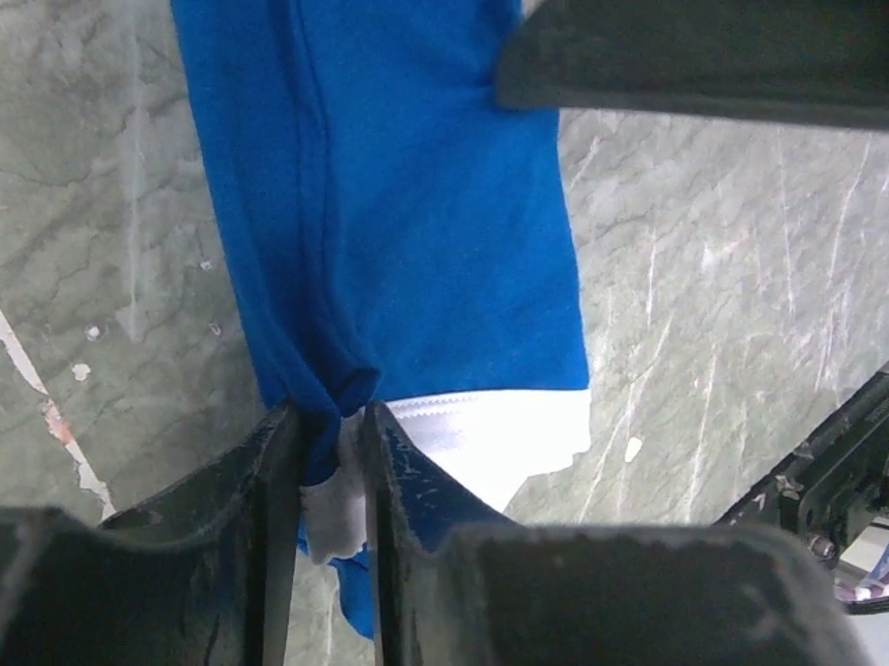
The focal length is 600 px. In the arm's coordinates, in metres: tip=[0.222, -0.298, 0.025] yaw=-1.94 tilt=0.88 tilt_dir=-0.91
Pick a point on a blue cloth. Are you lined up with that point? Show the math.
Blue cloth: pixel (386, 181)
Spot straight below the gripper: (333, 407)
Offset right in the image ~ 0.019 m
Offset up in the image ~ 0.056 m
Image right, in the arm's axes = (cos(yaw), sin(yaw)) = (cos(-1.94), sin(-1.94)) = (-0.361, -0.933)
Image up, in the arm's axes = (-sin(yaw), cos(yaw)) = (0.933, -0.361)
Move = offset right * image right + offset up * image up = 0.019 * (-0.361, -0.933) + 0.056 * (0.933, -0.361) = (0.045, -0.038) m
Goal = tip + move = (0.222, -0.298) + (0.045, -0.038) = (0.267, -0.336) m
Distance to move = sqrt(0.045**2 + (-0.038)**2) = 0.059 m
Lined up (within 0.02 m)? 0.059 >= 0.02, so no
